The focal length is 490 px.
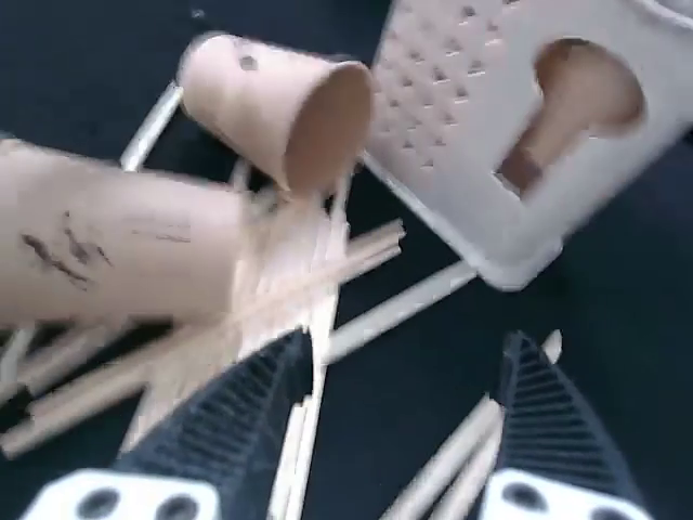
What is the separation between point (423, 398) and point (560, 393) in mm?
132

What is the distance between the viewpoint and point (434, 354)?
0.23 metres

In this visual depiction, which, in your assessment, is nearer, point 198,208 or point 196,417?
point 196,417

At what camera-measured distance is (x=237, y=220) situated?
0.624 feet

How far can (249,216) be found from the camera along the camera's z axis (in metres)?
0.25

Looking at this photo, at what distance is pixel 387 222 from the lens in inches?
10.56

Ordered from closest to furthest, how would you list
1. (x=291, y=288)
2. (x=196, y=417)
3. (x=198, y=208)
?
(x=196, y=417), (x=198, y=208), (x=291, y=288)

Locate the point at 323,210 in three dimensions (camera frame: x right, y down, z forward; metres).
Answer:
(-0.009, -0.023, 0.265)

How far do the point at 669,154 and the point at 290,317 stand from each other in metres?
0.30

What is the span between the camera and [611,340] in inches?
10.17

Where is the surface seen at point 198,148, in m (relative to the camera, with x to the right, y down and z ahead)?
(-0.078, -0.057, 0.271)

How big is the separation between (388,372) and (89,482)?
0.538 ft

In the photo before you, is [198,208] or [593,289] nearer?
[198,208]

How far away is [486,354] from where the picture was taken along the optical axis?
0.24 metres

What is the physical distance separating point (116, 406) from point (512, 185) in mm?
196

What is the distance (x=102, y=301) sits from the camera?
7.15 inches

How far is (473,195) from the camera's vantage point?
0.807 ft

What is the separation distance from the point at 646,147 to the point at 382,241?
12.4 centimetres

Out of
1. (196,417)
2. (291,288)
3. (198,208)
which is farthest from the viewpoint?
(291,288)

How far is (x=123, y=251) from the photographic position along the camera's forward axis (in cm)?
17.5

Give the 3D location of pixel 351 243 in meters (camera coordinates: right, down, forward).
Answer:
(0.006, -0.005, 0.257)

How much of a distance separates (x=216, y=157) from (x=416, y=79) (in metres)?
0.11

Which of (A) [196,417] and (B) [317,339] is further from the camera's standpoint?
(B) [317,339]
